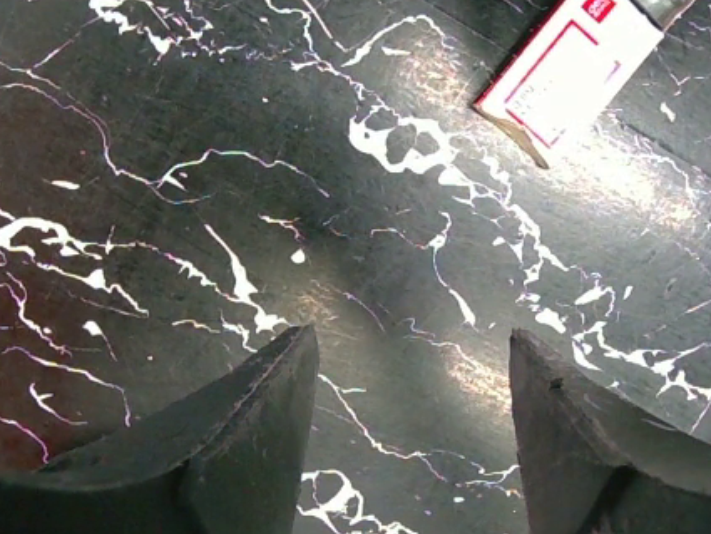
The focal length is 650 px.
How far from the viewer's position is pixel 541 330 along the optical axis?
27.9cm

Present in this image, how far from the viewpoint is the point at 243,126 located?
26.3cm

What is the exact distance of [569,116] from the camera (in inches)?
9.77

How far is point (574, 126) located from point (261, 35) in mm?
127

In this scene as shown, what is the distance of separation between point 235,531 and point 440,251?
0.20 meters

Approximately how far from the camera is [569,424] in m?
0.09

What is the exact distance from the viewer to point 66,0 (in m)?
0.25

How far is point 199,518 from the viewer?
2.94 inches

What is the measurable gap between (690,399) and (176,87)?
0.849 feet

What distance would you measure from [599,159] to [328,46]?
11.9cm

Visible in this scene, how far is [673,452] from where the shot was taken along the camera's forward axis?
2.96 inches

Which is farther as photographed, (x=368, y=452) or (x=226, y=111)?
(x=368, y=452)

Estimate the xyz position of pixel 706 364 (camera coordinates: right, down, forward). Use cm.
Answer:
(15.9, 4.4, 28.1)

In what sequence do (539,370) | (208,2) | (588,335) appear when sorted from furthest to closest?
1. (588,335)
2. (208,2)
3. (539,370)

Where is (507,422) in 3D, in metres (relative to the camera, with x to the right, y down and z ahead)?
(0.069, 0.070, 0.288)

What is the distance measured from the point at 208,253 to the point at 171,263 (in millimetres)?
16

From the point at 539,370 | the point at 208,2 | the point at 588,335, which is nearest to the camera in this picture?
the point at 539,370

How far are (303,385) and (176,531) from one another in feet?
0.23

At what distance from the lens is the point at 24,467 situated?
0.970 ft

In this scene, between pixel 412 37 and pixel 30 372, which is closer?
pixel 412 37

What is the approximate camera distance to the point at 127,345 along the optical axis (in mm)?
283

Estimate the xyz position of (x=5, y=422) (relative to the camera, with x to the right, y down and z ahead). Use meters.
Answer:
(-0.148, 0.066, 0.291)

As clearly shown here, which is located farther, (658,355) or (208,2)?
(658,355)
